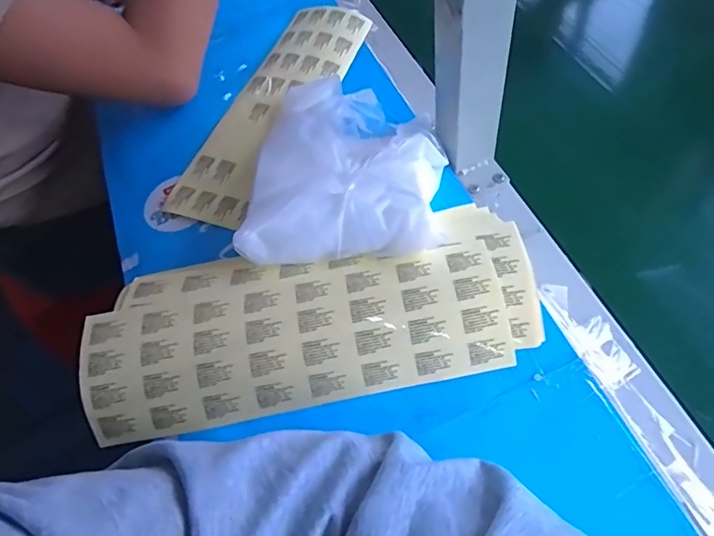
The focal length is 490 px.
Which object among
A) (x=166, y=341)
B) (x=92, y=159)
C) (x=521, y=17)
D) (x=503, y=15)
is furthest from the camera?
(x=521, y=17)

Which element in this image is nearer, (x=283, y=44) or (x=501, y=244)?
(x=501, y=244)

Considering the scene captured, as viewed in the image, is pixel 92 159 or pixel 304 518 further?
pixel 92 159

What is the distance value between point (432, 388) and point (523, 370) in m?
0.064

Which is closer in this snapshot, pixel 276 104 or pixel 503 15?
pixel 503 15

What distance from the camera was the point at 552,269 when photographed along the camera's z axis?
14.65 inches

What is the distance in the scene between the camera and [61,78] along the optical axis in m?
0.451

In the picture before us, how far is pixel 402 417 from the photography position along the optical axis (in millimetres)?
328

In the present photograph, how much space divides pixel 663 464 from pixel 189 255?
380 mm

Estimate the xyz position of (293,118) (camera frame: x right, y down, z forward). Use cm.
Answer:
(-5.6, -13.5, 44.2)

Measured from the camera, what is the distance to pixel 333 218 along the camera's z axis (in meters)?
0.357

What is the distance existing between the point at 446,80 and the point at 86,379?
34.0 cm

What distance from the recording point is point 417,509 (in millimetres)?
228

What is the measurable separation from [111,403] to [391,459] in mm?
212

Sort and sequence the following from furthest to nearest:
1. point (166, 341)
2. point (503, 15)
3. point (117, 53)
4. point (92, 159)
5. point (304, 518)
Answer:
1. point (92, 159)
2. point (117, 53)
3. point (166, 341)
4. point (503, 15)
5. point (304, 518)

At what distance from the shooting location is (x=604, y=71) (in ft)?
5.219

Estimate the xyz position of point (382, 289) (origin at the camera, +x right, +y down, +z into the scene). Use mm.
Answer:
(19, 15, 344)

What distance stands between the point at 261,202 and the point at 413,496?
23.3 cm

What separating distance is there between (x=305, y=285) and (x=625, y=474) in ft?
0.796

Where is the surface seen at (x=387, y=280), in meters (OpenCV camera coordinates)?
(0.022, 0.009, 0.348)

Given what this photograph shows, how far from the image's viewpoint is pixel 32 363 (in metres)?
0.872

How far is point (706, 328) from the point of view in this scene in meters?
0.338

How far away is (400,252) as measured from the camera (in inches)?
14.09
